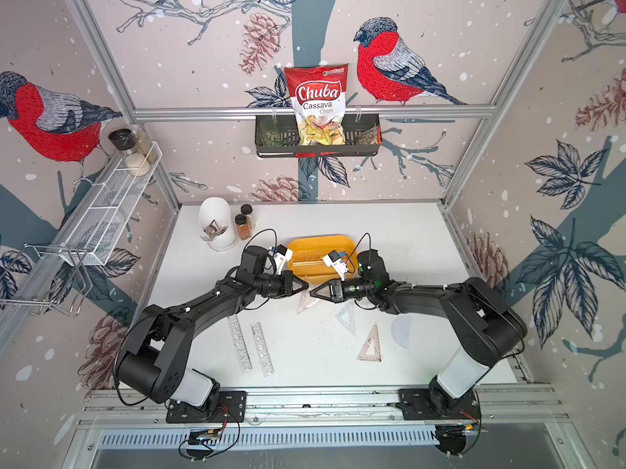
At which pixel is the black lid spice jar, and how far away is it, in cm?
(124, 139), 78.5 cm
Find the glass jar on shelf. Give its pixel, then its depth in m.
(144, 144), 0.862 m
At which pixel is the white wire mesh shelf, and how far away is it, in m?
(90, 240), 0.716 m
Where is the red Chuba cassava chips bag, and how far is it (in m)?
(317, 93), 0.820 m
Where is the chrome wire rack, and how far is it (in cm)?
(57, 279), 67.8 cm
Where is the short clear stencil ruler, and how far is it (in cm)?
(265, 360), 82.4 cm
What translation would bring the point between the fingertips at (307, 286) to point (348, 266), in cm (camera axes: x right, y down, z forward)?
11.8, -6.1, -1.5
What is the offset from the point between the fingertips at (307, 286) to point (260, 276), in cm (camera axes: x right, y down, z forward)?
-12.8, -4.6, -8.3
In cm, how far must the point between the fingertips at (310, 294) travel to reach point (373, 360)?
26.1
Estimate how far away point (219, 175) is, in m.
1.180
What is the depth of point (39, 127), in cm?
64.3
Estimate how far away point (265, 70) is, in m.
0.878
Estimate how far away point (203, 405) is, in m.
0.632
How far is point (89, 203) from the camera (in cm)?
73.4
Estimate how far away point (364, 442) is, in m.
0.701
